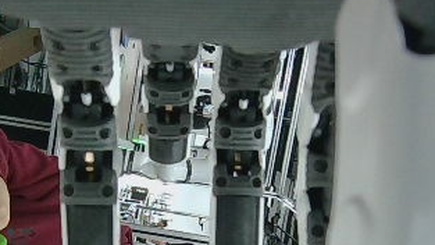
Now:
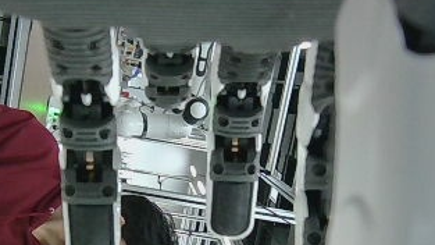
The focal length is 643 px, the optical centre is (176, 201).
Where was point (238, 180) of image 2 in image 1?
moved
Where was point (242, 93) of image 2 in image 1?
moved
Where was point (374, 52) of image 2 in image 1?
on the gripper
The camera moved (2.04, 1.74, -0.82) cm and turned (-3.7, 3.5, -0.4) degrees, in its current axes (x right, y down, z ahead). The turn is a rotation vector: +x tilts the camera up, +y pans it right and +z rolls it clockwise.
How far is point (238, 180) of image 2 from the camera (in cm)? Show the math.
Match in image 1: it moved, so can't triangulate
Estimated depth ≈ 22.4 cm
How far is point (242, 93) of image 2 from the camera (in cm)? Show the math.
Match in image 1: it moved, so can't triangulate
Estimated depth ≈ 19.9 cm
